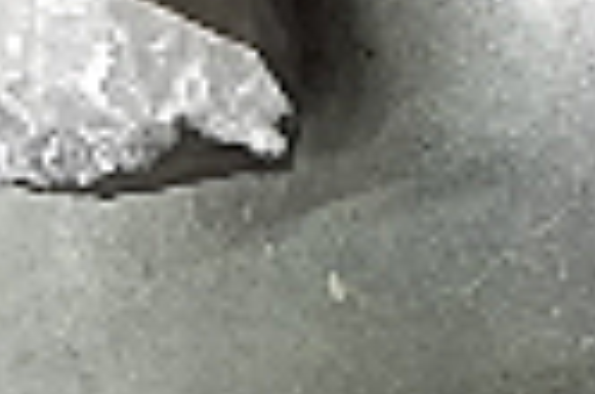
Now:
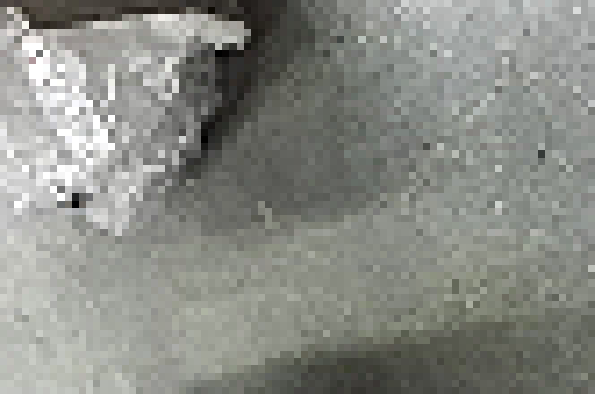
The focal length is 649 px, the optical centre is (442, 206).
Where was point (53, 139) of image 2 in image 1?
moved
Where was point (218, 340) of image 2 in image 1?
out of view
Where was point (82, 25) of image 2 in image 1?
moved
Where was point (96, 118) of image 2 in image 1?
moved
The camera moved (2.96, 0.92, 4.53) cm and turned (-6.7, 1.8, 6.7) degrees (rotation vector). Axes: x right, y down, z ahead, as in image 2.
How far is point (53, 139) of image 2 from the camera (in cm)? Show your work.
Match in image 1: it moved, so can't triangulate
Estimated depth ≈ 35.4 cm
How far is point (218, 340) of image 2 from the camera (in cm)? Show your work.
Match in image 1: out of view, so can't triangulate
Estimated depth ≈ 52.0 cm
